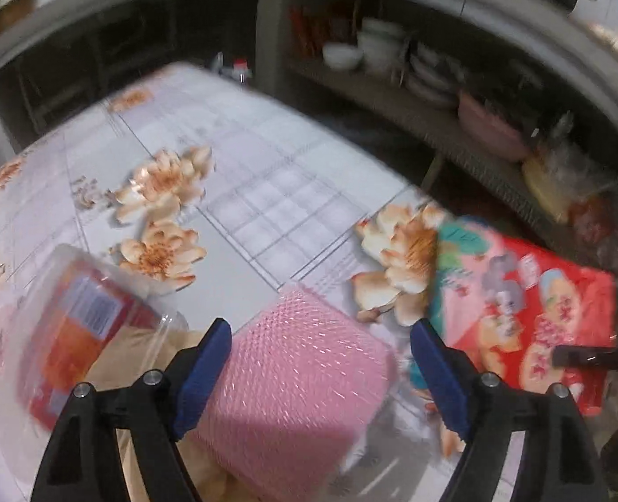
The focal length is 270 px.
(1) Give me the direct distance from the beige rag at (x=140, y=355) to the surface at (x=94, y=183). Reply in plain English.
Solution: The vector from the beige rag at (x=140, y=355) to the surface at (x=94, y=183) has a length of 8.5 inches.
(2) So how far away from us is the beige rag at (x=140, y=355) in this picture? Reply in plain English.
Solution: In this image, the depth of the beige rag at (x=140, y=355) is roughly 4.1 inches.
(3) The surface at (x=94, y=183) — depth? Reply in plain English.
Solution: The z-distance from the camera to the surface at (x=94, y=183) is 8.4 inches.
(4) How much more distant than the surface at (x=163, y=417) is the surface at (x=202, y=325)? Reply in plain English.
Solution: The depth offset of the surface at (x=202, y=325) relative to the surface at (x=163, y=417) is 3.8 inches.
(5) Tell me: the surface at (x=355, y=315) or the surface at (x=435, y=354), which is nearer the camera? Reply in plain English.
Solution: Of the surface at (x=355, y=315) and the surface at (x=435, y=354), nearest the camera position is the surface at (x=435, y=354).
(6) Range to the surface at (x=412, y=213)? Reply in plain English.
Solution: In camera coordinates, the surface at (x=412, y=213) has a depth of 8.8 inches.
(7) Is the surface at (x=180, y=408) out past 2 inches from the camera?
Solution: Yes.
